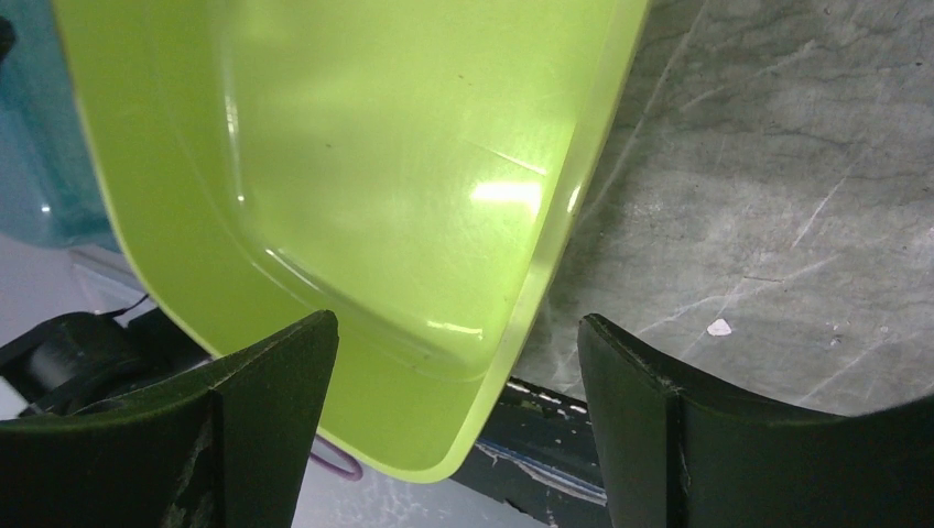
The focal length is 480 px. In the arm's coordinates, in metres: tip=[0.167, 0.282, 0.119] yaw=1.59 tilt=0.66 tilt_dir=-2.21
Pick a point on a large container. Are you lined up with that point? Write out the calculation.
Large container: pixel (345, 145)
Spot straight below the gripper: (582, 211)
Error right in the picture: about -0.149 m
Error up in the picture: about 0.014 m
Picture right, in the arm's axes = (cos(yaw), sin(yaw)) = (cos(1.59), sin(1.59)) = (-0.019, 1.000)
Picture up, in the arm's axes = (-sin(yaw), cos(yaw)) = (-1.000, -0.019)
Move = error right * picture right + error up * picture up = -0.149 * (-0.019, 1.000) + 0.014 * (-1.000, -0.019) = (-0.011, -0.149) m
Target = tip + move = (0.167, 0.282) + (-0.011, -0.149) = (0.156, 0.133) m
Distance to move = sqrt((-0.011)^2 + (-0.149)^2) = 0.149 m
Lined up (within 0.02 m)? 0.149 >= 0.02, so no
